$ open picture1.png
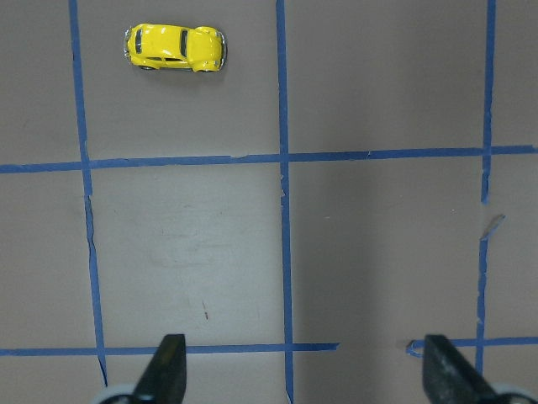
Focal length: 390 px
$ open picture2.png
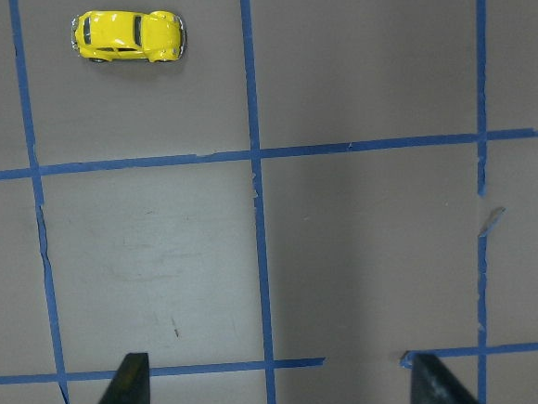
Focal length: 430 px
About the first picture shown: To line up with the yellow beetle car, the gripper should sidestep left.
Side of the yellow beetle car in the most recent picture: left.
